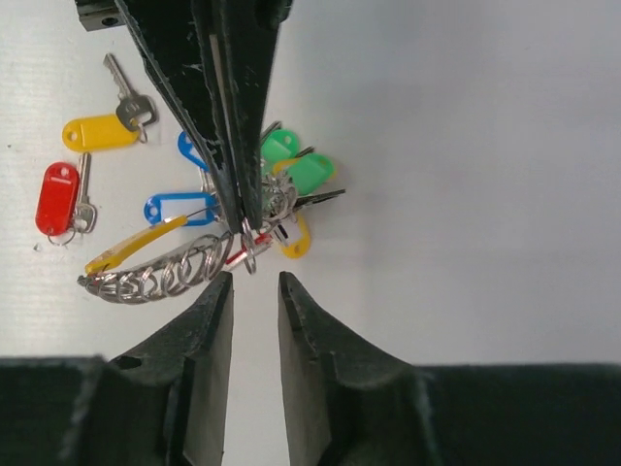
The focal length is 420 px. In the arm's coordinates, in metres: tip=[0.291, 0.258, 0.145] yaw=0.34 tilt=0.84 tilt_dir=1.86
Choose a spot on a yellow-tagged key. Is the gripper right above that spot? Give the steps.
Yellow-tagged key: at (94, 133)
Where the gripper would land: (244, 247)
Offset right in the image ≈ -0.097 m
Offset up in the image ≈ 0.076 m
Image right, in the arm's axes = (cos(yaw), sin(yaw)) = (cos(0.34), sin(0.34)) = (0.943, 0.333)
Image up, in the arm's axes = (-sin(yaw), cos(yaw)) = (-0.333, 0.943)
Move = offset right × image right + offset up × image up = -0.097 × (0.943, 0.333) + 0.076 × (-0.333, 0.943) = (-0.117, 0.039) m
Goal = tip + move = (0.291, 0.258) + (-0.117, 0.039) = (0.174, 0.297) m
Distance to move = √((-0.117)² + 0.039²) = 0.123 m
Lined up (within 0.02 m)? 0.123 ≥ 0.02, so no
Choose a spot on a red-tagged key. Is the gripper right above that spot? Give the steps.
Red-tagged key: at (60, 183)
Where the gripper would land: (244, 247)
Offset right in the image ≈ -0.121 m
Offset up in the image ≈ 0.043 m
Image right, in the arm's axes = (cos(yaw), sin(yaw)) = (cos(0.34), sin(0.34)) = (0.943, 0.333)
Image up, in the arm's axes = (-sin(yaw), cos(yaw)) = (-0.333, 0.943)
Move = offset right × image right + offset up × image up = -0.121 × (0.943, 0.333) + 0.043 × (-0.333, 0.943) = (-0.128, 0.000) m
Goal = tip + move = (0.291, 0.258) + (-0.128, 0.000) = (0.163, 0.258) m
Distance to move = √((-0.128)² + 0.000²) = 0.128 m
Lined up (within 0.02 m)? 0.128 ≥ 0.02, so no
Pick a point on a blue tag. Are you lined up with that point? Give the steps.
Blue tag: at (169, 204)
Where the gripper would land: (244, 247)
Offset right in the image ≈ -0.051 m
Offset up in the image ≈ 0.030 m
Image right, in the arm's axes = (cos(yaw), sin(yaw)) = (cos(0.34), sin(0.34)) = (0.943, 0.333)
Image up, in the arm's axes = (-sin(yaw), cos(yaw)) = (-0.333, 0.943)
Move = offset right × image right + offset up × image up = -0.051 × (0.943, 0.333) + 0.030 × (-0.333, 0.943) = (-0.058, 0.011) m
Goal = tip + move = (0.291, 0.258) + (-0.058, 0.011) = (0.233, 0.269) m
Distance to move = √((-0.058)² + 0.011²) = 0.059 m
Lined up (within 0.02 m)? 0.059 ≥ 0.02, so no
